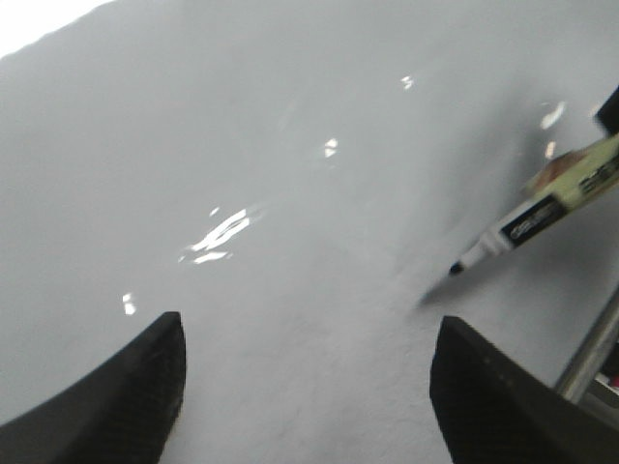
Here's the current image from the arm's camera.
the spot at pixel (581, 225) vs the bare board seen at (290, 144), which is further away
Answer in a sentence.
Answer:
Given the spot at pixel (581, 225) and the bare board seen at (290, 144), the farther one from the lens is the spot at pixel (581, 225).
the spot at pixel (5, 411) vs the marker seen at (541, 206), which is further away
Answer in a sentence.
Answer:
Given the spot at pixel (5, 411) and the marker seen at (541, 206), the farther one from the lens is the marker seen at (541, 206).
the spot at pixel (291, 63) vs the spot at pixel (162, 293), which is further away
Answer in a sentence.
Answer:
Given the spot at pixel (291, 63) and the spot at pixel (162, 293), the farther one from the lens is the spot at pixel (291, 63).
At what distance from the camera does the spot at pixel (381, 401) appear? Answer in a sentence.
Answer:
In this image, the depth of the spot at pixel (381, 401) is roughly 24.0 centimeters.
